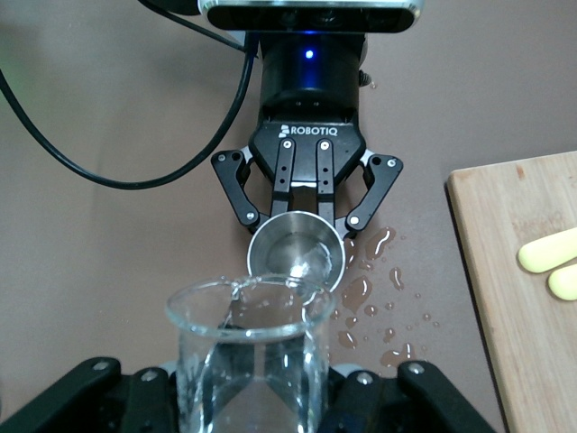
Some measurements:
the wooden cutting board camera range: 24.4cm
